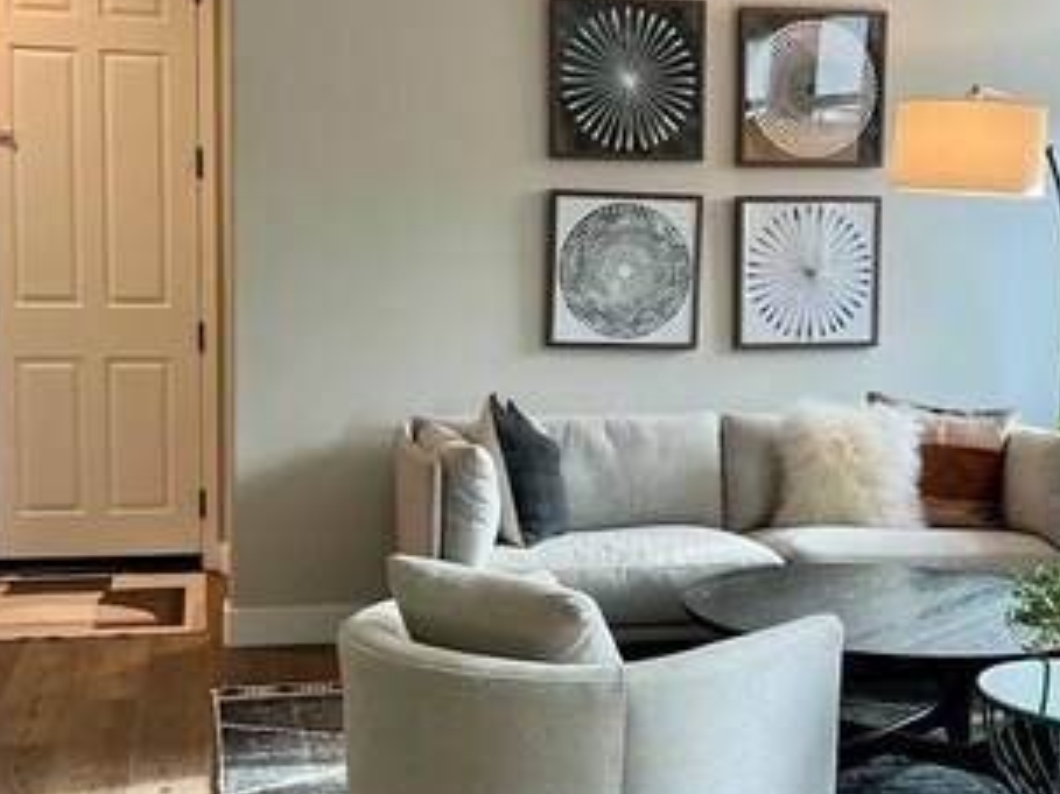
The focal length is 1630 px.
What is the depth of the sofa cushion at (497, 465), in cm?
464.1
